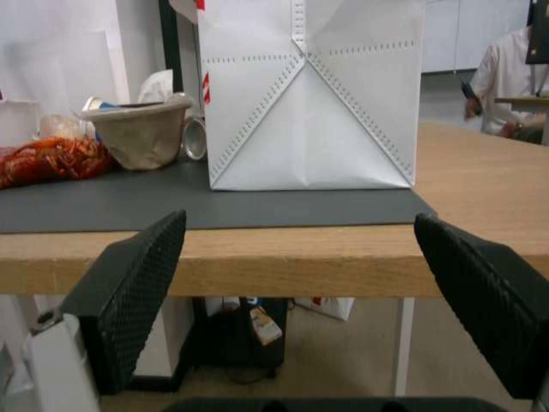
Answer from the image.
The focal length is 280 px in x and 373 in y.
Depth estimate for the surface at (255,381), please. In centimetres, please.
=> ~108.5 cm
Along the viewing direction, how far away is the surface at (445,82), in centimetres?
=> ~266.9 cm
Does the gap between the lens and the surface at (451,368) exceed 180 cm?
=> no
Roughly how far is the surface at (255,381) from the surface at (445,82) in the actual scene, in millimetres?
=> ~2724 mm
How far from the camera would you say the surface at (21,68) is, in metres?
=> ~0.824 m
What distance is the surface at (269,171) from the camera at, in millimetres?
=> ~268 mm
